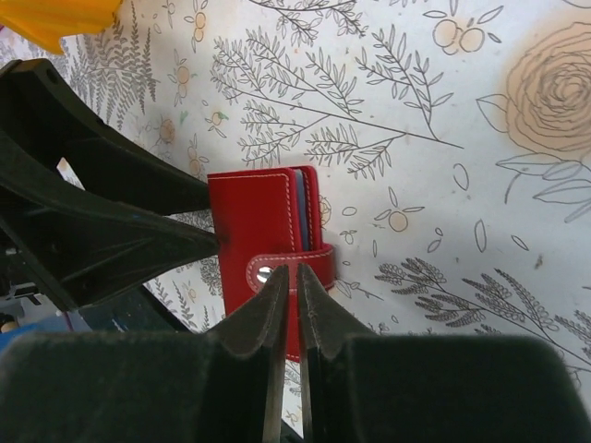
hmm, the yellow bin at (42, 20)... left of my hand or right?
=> left
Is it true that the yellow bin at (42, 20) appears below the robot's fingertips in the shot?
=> nope
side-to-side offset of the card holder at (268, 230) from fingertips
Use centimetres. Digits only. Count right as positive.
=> -1.3
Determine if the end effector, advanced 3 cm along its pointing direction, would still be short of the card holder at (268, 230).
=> yep
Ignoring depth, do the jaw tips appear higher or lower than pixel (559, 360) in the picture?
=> higher
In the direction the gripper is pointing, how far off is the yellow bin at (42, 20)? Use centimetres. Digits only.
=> 18.8
